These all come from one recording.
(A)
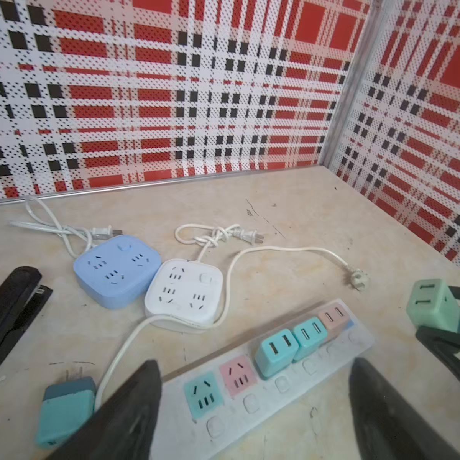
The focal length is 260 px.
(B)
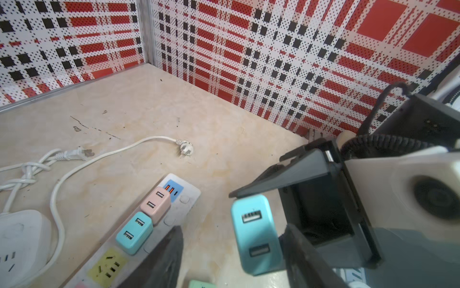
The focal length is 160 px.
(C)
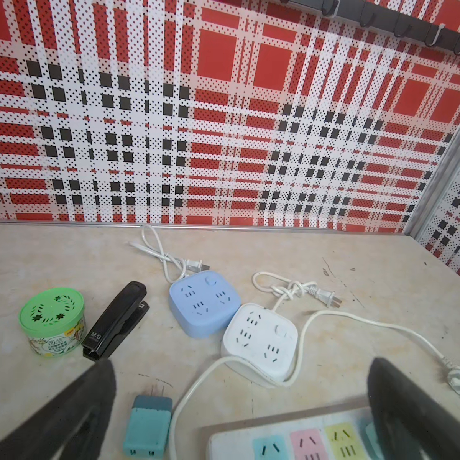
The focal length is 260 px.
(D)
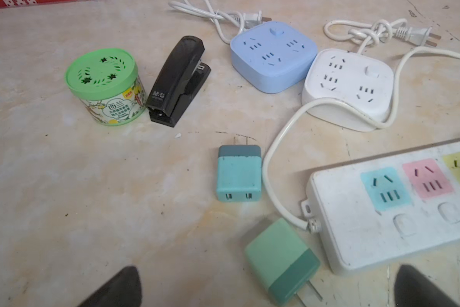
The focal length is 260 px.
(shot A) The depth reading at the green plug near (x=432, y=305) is 21.0 cm.
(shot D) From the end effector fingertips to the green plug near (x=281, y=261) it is 10.6 cm.
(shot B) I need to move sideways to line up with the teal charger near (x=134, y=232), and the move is 13.0 cm to the left.
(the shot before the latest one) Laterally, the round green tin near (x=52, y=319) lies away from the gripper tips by 22.8 cm to the left.
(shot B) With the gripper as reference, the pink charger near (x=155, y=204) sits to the left.
